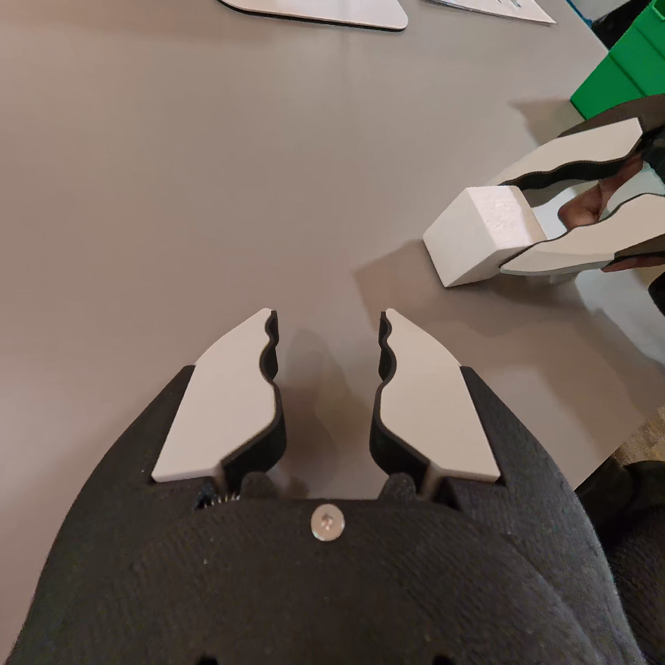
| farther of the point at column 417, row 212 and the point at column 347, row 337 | the point at column 417, row 212 |
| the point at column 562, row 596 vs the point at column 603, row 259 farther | the point at column 603, row 259 |
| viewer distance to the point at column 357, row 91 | 26.4 cm |
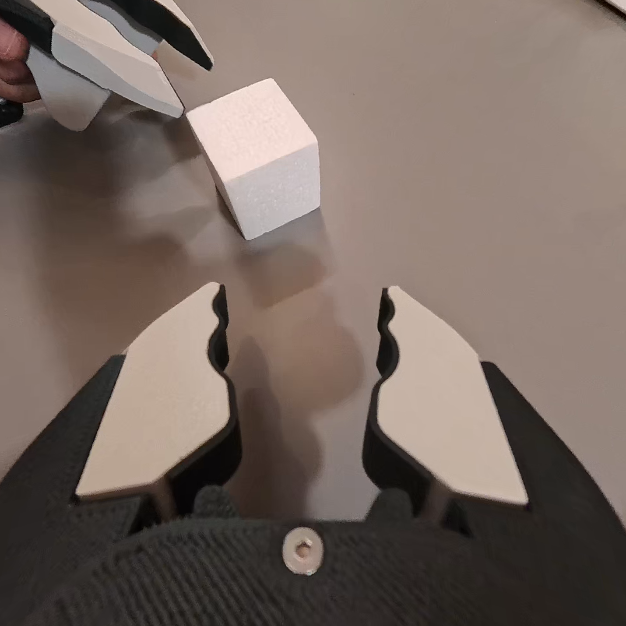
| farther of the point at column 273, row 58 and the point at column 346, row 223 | the point at column 273, row 58 |
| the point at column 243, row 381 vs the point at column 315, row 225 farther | the point at column 315, row 225 |
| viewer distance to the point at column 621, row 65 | 23.2 cm |
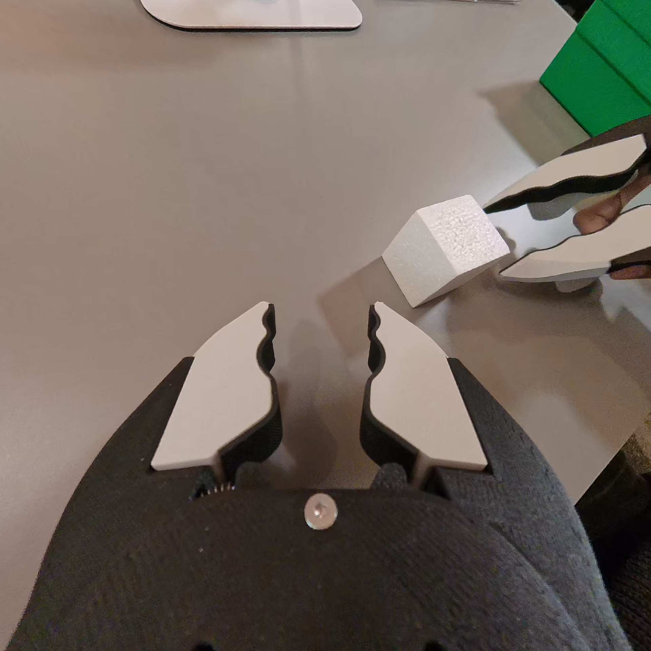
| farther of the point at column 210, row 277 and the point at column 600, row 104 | the point at column 600, row 104 |
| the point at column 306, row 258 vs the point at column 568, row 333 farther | the point at column 568, row 333 |
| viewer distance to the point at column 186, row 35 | 23.6 cm |
